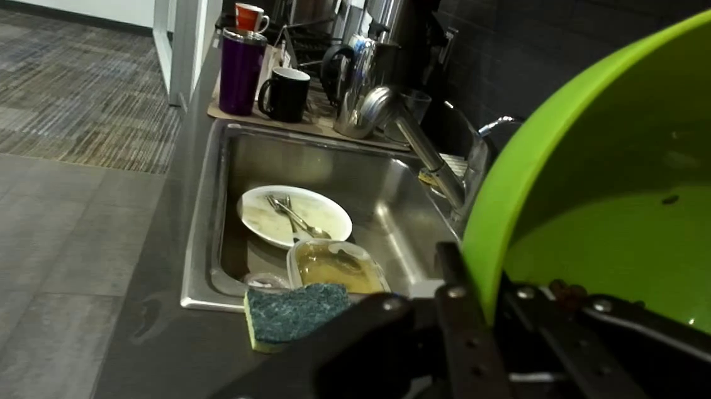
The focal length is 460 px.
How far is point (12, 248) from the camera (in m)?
1.635
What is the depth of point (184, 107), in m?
3.356
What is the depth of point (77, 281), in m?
1.590
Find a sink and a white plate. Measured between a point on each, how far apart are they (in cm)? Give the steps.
Sink: at (391, 229), depth ≈ 98.1 cm
White plate: at (326, 210), depth ≈ 92.4 cm
Offset across the image ≈ 13.6 cm
Depth offset = 98.1 − 92.4 = 5.7 cm
Distance = √(offset across the image² + depth offset²) = √(13.6² + 5.7²) = 14.7 cm
